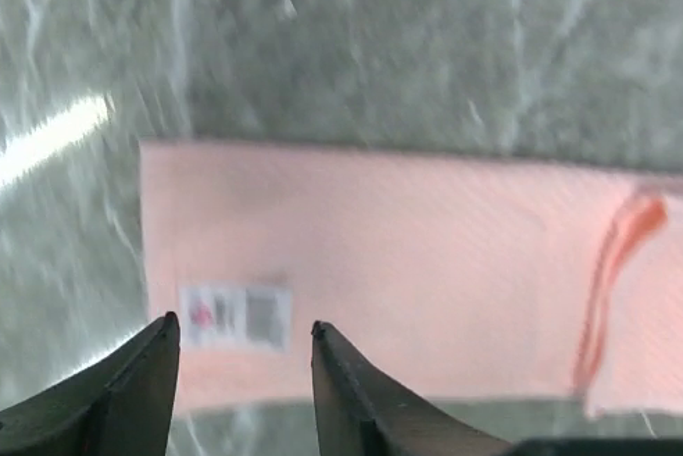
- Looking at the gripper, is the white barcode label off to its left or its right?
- left
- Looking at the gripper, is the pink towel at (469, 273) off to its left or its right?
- right
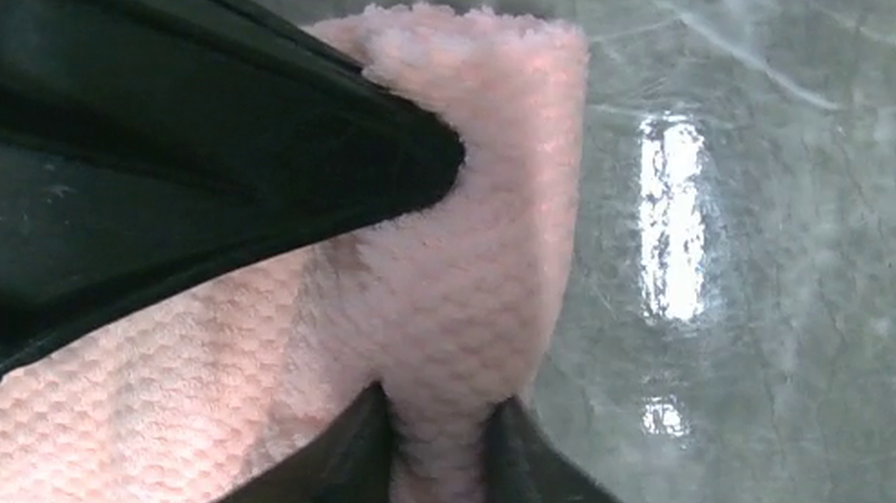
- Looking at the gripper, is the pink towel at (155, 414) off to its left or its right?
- left
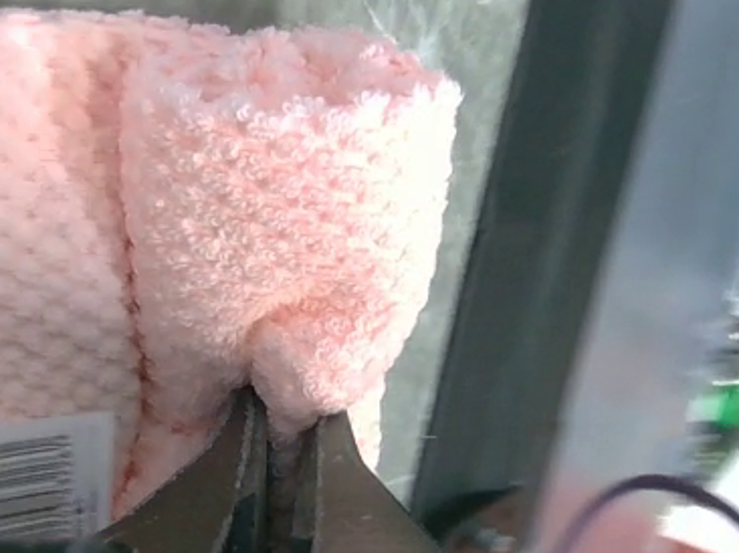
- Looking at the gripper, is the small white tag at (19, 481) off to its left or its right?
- left
